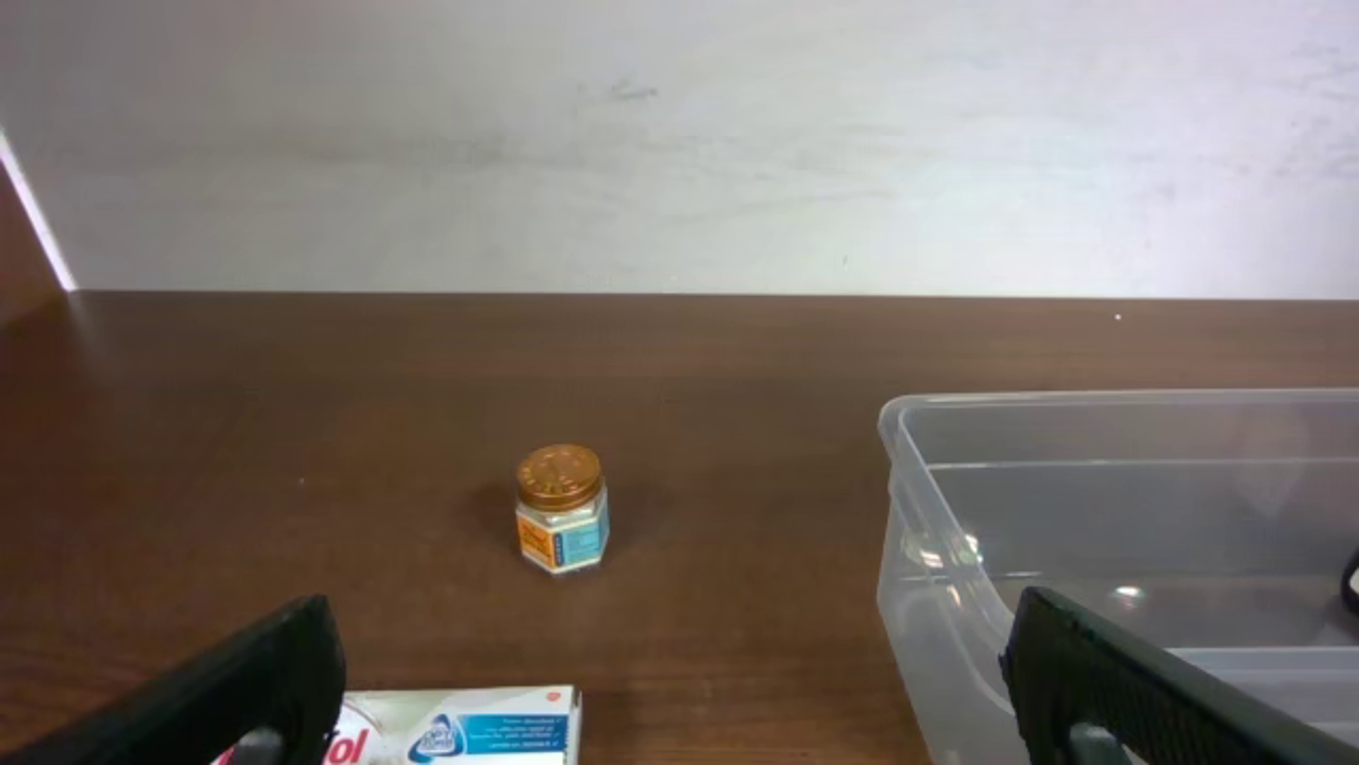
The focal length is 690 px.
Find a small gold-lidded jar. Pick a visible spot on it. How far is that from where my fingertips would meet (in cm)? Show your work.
Where the fingertips would meet: at (676, 628), depth ~ 9.5 cm
Small gold-lidded jar: at (563, 496), depth ~ 31.8 cm
Forward = object depth - fingertip depth = 31.8 - 9.5 = 22.3 cm
Right of the fingertips ~ -5.4 cm
Down from the fingertips ~ 1.8 cm
Total distance = sqrt(forward**2 + right**2 + down**2) = sqrt(22.3**2 + (-5.4)**2 + 1.8**2) = 23.0 cm
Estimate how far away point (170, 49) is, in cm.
53.4
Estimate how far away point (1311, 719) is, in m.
0.191
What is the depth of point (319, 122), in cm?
56.2
